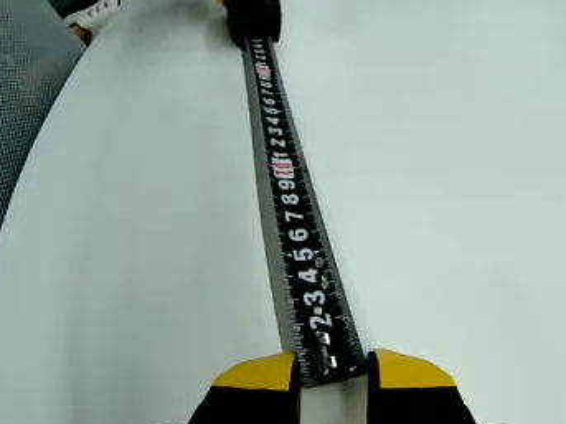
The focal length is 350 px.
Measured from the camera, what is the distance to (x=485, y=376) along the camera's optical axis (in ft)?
0.377

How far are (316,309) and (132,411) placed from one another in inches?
3.62

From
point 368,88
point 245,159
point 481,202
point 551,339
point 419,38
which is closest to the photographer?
point 551,339

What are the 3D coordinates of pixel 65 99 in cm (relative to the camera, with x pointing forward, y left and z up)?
(25.9, 20.0, 9.2)

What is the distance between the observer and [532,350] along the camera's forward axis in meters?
0.116

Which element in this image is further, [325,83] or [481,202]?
[325,83]

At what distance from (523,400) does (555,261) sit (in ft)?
0.243

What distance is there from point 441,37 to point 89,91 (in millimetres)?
314

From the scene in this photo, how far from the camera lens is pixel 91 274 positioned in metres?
0.159

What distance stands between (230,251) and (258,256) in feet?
0.045

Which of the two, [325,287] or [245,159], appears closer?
[325,287]

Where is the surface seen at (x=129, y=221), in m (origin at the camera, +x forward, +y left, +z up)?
(0.176, 0.083, -0.007)

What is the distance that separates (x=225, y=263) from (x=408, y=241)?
0.085m

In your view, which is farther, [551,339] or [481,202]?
[481,202]

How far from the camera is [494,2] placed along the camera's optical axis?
1.015 ft

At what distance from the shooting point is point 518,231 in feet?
0.490

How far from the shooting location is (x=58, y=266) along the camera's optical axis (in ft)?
0.535

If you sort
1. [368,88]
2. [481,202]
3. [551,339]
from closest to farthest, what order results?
1. [551,339]
2. [481,202]
3. [368,88]

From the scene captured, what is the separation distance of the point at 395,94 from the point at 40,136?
277mm

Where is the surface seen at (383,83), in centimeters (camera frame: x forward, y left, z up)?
(22.2, -6.8, 8.9)

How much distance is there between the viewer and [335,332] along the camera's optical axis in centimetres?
11.8

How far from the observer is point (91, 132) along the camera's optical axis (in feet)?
0.733

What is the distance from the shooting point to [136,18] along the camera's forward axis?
1.131 ft
